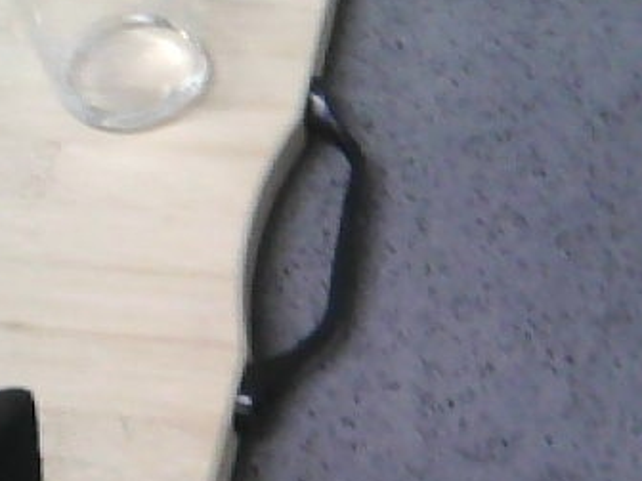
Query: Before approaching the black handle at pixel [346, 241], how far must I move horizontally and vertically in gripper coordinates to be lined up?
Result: Left 0.6 centimetres, down 2.9 centimetres
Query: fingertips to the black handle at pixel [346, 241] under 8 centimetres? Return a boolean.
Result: False
